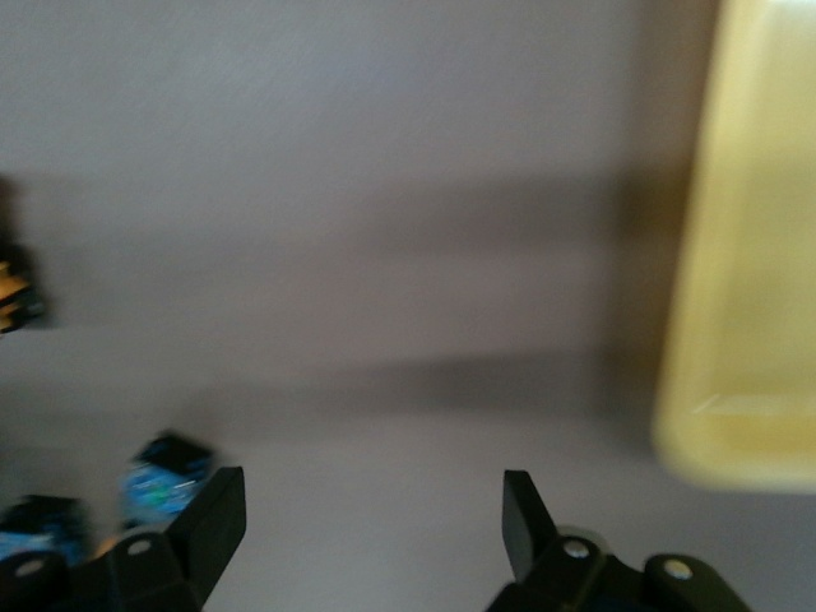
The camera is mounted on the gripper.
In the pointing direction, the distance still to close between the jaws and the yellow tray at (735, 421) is 6.1 centimeters.
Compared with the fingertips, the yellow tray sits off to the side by 16.1 centimeters to the right.
